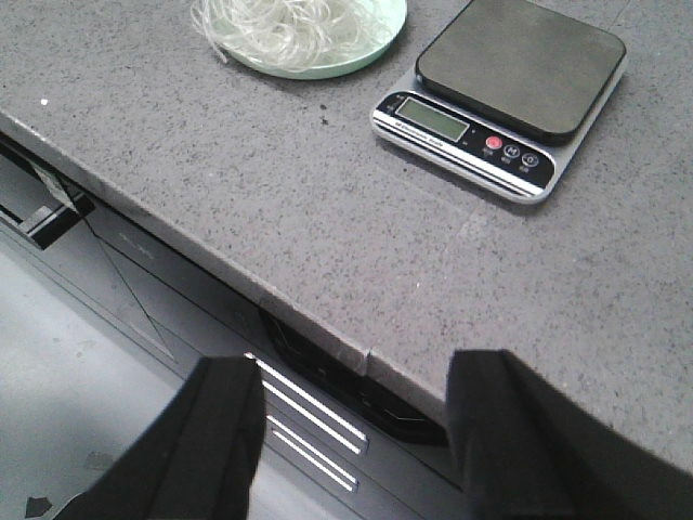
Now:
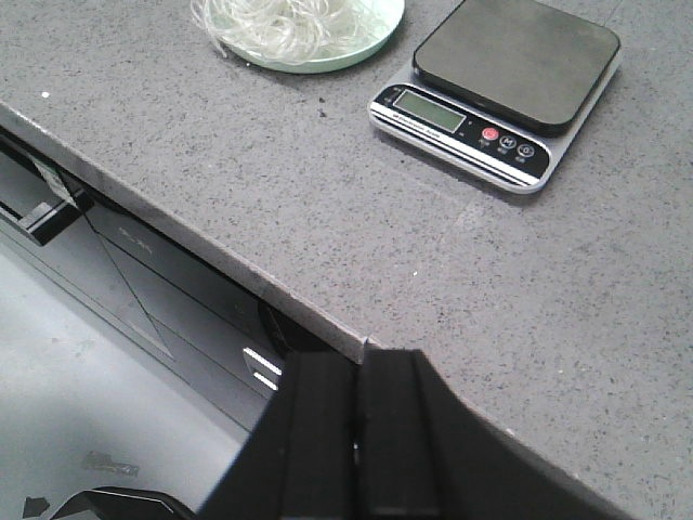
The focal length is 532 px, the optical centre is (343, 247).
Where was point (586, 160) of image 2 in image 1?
[590, 169]
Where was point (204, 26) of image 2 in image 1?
[204, 32]
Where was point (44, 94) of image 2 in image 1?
[43, 101]
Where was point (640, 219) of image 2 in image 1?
[645, 229]
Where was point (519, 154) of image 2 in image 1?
[523, 163]
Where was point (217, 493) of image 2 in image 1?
on the gripper
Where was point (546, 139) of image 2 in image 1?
[550, 148]
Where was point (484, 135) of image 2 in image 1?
[488, 144]
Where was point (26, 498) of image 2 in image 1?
[28, 498]
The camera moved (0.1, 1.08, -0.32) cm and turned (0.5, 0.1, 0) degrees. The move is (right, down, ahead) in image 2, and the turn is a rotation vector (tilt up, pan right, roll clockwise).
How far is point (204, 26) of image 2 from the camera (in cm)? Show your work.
In image 1: (204, 32)
Lens distortion: small
Without the rotation = (204, 32) rotated by (-0.5, -0.1, 0) degrees = (203, 37)
Parallax in y = 37 − 26 = 11 px
Pixels from centre = 37 − 247 = -210 px
Depth = (focal length × move down − pixels from centre × move ahead) ÷ parallax = (532 × 1.08 − (-210) × (-0.32)) ÷ 11 = (574.56 − 67.2) ÷ 11 = 507.36 ÷ 11 = 46.1 cm
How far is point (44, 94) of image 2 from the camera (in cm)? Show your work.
In image 1: (43, 101)
Lens distortion: small
Without the rotation = (43, 101) rotated by (-0.5, -0.1, 0) degrees = (42, 106)
Parallax in y = 106 − 94 = 12 px
Pixels from centre = 106 − 247 = -141 px
Depth = (focal length × move down − pixels from centre × move ahead) ÷ parallax = (532 × 1.08 − (-141) × (-0.32)) ÷ 12 = (574.56 − 45.12) ÷ 12 = 529.44 ÷ 12 = 44.1 cm
